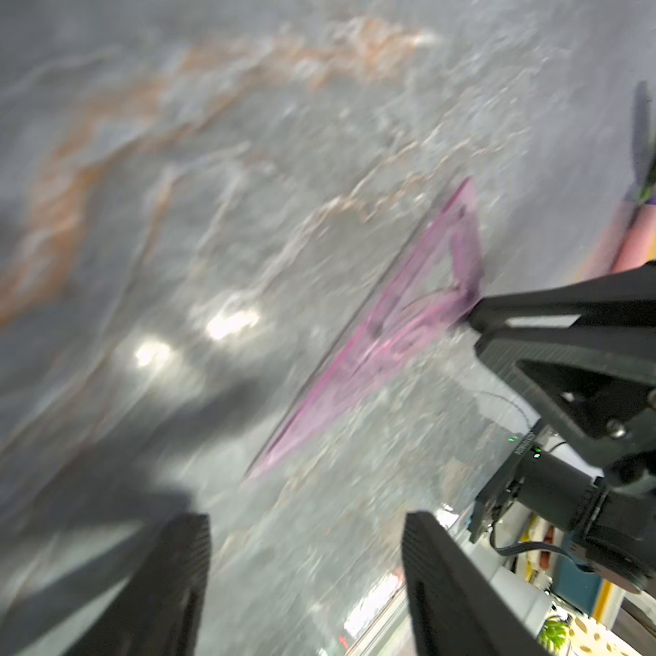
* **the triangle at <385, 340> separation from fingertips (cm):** 6.6
